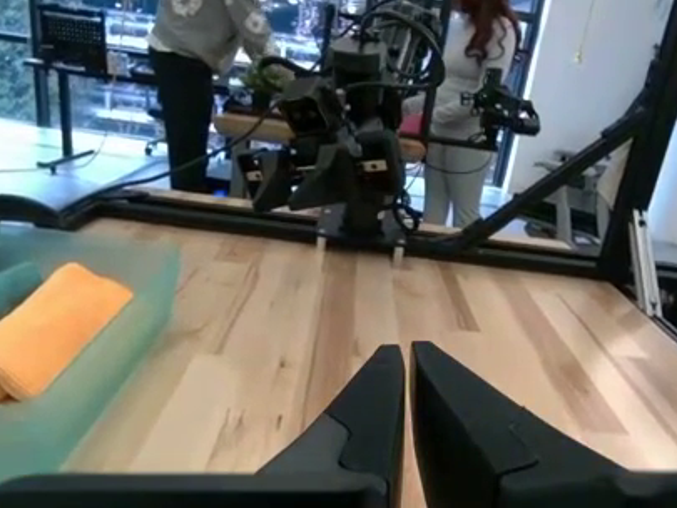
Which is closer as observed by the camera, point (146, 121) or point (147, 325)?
point (147, 325)

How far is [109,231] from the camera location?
0.679 meters

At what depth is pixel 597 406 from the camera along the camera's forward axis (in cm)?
43.4

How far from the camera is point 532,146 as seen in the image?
372.4cm

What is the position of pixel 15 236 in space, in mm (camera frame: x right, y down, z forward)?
(-284, -15, 482)

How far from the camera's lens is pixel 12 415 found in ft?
0.892

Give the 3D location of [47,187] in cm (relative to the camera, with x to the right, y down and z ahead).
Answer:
(-163.3, -36.9, 307.8)

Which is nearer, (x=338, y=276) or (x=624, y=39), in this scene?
(x=338, y=276)

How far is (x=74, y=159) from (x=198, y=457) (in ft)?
12.453

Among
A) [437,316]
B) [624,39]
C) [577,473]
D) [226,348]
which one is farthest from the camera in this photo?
[624,39]

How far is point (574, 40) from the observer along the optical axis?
355.0cm

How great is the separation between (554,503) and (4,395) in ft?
1.187

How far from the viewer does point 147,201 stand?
767mm

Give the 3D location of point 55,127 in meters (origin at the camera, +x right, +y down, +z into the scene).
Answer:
(-2.040, -0.909, 3.972)

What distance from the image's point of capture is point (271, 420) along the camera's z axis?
36.7 cm

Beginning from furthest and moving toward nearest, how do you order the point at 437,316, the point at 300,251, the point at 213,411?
the point at 300,251 > the point at 437,316 > the point at 213,411

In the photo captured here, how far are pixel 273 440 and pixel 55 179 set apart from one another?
3397 mm

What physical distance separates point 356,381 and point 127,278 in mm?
427

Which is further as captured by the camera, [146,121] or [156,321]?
[146,121]

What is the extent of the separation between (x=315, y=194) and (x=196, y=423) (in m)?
0.244

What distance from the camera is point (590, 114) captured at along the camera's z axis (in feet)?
11.949

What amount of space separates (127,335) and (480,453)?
0.363 metres

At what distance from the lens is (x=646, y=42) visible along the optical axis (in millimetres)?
3500
